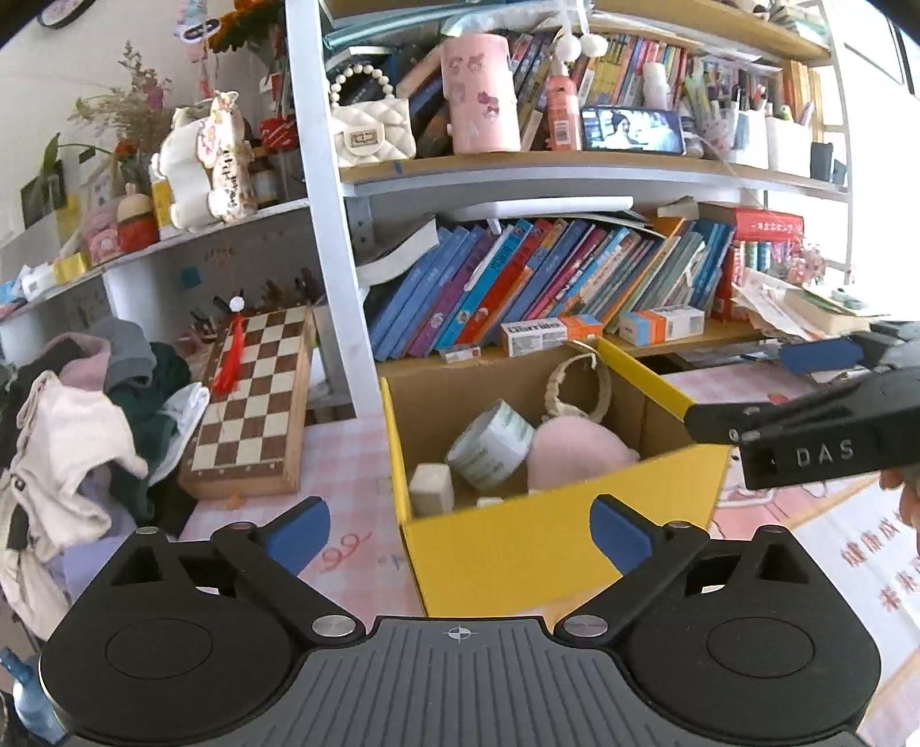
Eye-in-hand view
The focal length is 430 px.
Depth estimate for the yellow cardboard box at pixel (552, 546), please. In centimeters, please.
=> That's 26.1 cm.
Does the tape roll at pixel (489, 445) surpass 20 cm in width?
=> No
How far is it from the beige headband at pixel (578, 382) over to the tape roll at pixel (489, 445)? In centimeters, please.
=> approx 14.5 cm
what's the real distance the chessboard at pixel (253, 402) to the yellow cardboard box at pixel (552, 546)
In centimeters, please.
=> Somewhere around 38.7 cm.
